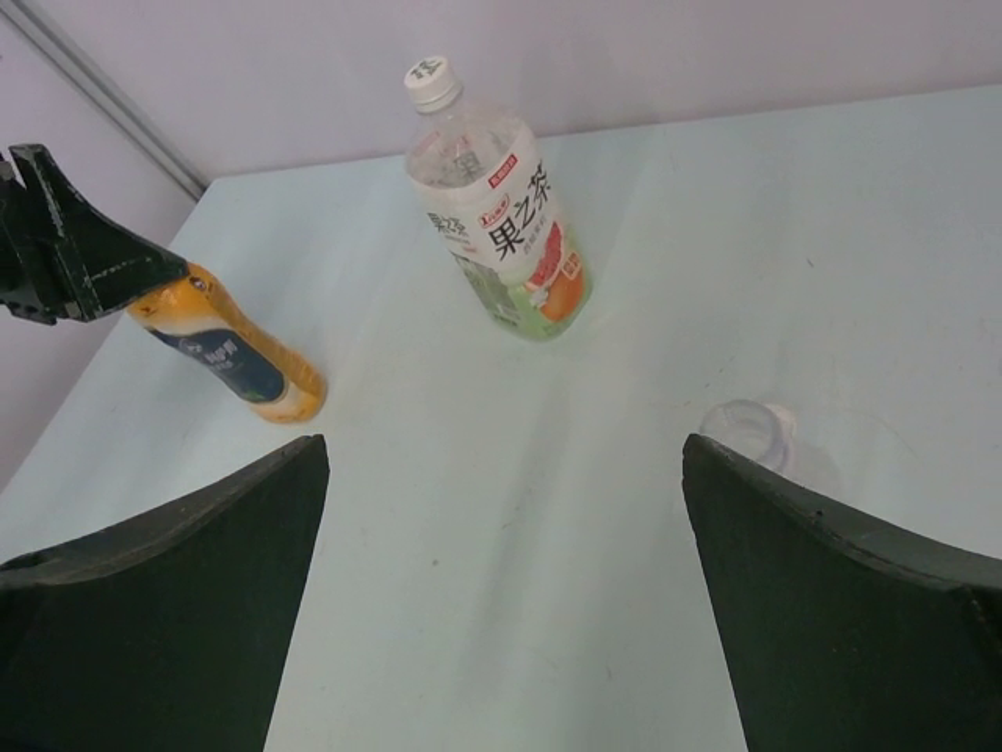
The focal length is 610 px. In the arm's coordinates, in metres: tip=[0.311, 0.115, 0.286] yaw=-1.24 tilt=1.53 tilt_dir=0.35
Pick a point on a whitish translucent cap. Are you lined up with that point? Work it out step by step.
Whitish translucent cap: at (432, 85)
Going straight down, the gripper lands at: (682, 669)
Error right in the picture ≈ -0.058 m
Error up in the picture ≈ 0.271 m
Picture right, in the arm's axes = (cos(yaw), sin(yaw)) = (cos(-1.24), sin(-1.24)) = (0.325, -0.946)
Picture up, in the arm's axes = (-sin(yaw), cos(yaw)) = (0.946, 0.325)
Move = error right × picture right + error up × picture up = -0.058 × (0.325, -0.946) + 0.271 × (0.946, 0.325) = (0.238, 0.143) m
New position = tip + move = (0.311, 0.115) + (0.238, 0.143) = (0.549, 0.258) m
Distance to move = √(0.238² + 0.143²) = 0.278 m
Lined up (within 0.02 m)? 0.278 ≥ 0.02, so no
